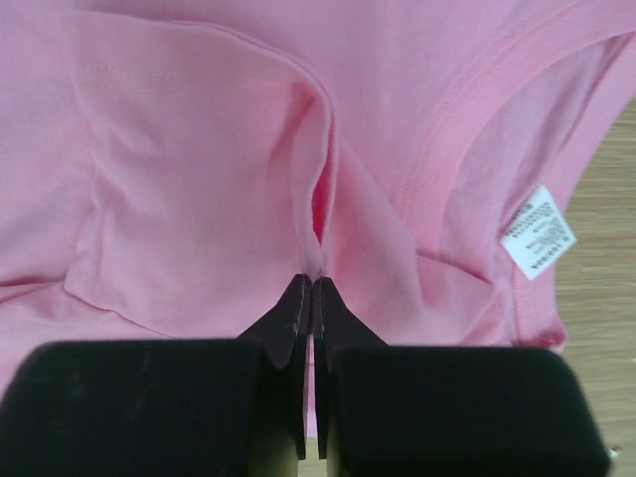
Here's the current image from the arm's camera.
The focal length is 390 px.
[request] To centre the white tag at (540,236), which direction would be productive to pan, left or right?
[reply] right
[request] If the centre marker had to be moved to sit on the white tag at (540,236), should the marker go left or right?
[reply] right
